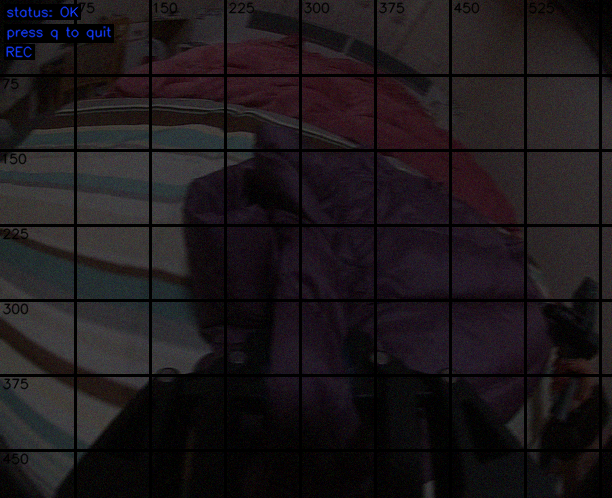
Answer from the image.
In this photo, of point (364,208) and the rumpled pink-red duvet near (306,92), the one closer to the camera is point (364,208).
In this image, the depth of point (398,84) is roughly 149.7 cm.
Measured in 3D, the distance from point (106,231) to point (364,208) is 21.6 cm.
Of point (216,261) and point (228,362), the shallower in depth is point (228,362).
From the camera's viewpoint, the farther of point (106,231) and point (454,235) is point (454,235).
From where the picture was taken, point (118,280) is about 12.9 cm away.
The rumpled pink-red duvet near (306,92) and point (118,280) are 58.5 cm apart.
